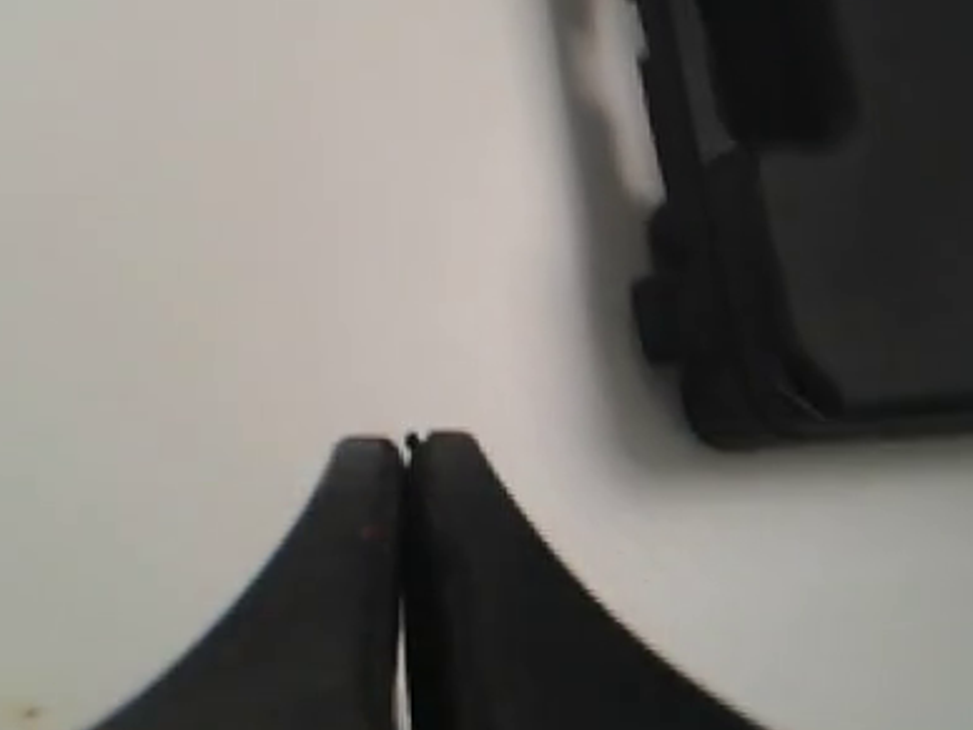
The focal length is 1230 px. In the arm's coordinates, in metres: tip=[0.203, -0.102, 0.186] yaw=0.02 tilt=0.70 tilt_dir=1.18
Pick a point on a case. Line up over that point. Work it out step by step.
Case: at (926, 79)
Going straight down, the gripper lands at: (133, 588)
Gap right in the image ≈ 0.216 m
Gap up in the image ≈ 0.147 m
Image right, in the arm's axes = (cos(yaw), sin(yaw)) = (cos(0.02), sin(0.02)) = (1.000, 0.020)
Image up, in the arm's axes = (-sin(yaw), cos(yaw)) = (-0.020, 1.000)
Move = gap right × image right + gap up × image up = 0.216 × (1.000, 0.020) + 0.147 × (-0.020, 1.000) = (0.213, 0.151) m
New position = tip + move = (0.203, -0.102) + (0.213, 0.151) = (0.416, 0.049) m
Distance to move = √(0.213² + 0.151²) = 0.261 m
Lined up before the move (within 0.02 m)? 0.261 ≥ 0.02, so no
